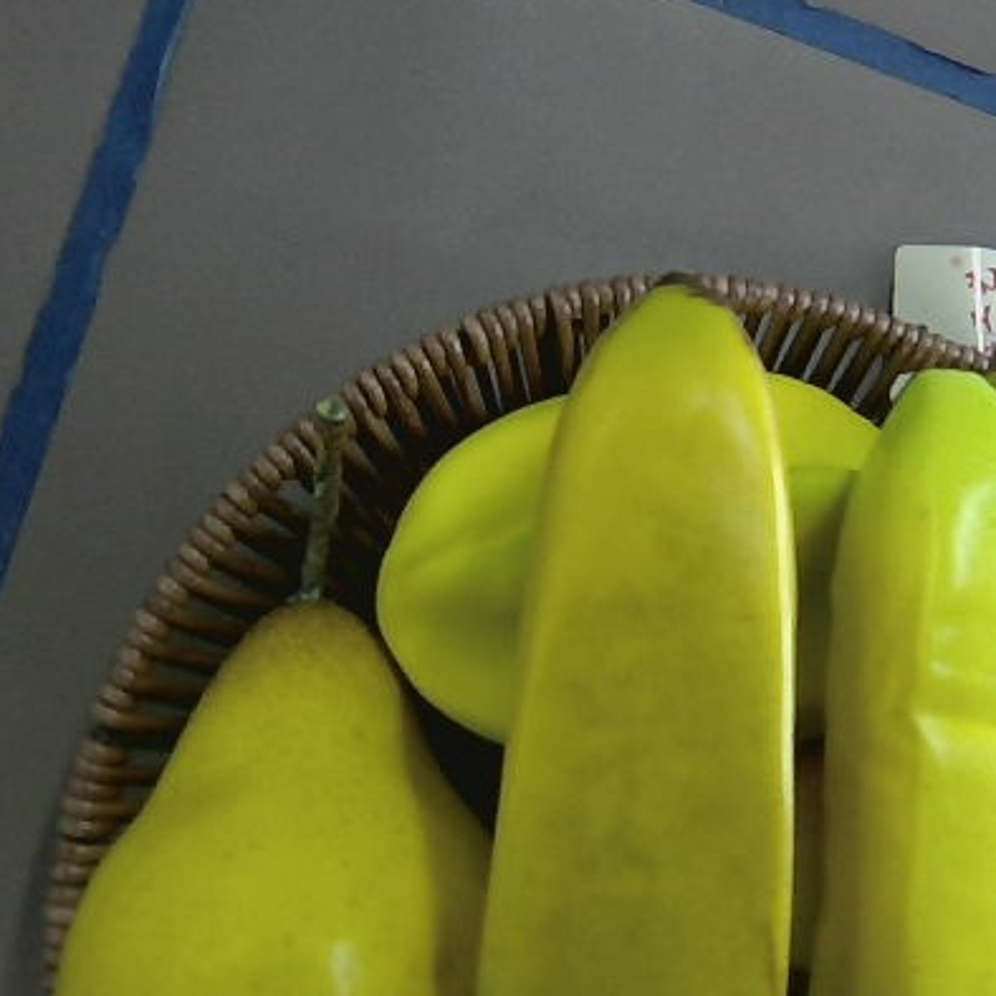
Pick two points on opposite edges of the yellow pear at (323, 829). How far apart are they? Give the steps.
True span ≈ 5.4 cm
Opposite edges: (130, 829), (479, 829)
Apparent span = 479 − 130 = 349 px
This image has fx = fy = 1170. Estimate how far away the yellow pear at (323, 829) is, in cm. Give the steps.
Depth = focal length × true span ÷ apparent span = 1170 × 5.4 ÷ 349 = 18.1 cm
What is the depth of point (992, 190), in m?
0.282
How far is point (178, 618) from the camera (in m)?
0.200
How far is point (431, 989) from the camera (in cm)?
16.1
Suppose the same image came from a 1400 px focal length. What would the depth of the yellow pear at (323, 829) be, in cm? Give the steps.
Depth = focal length × true span ÷ apparent span = 1400 × 5.4 ÷ 349 = 21.7 cm
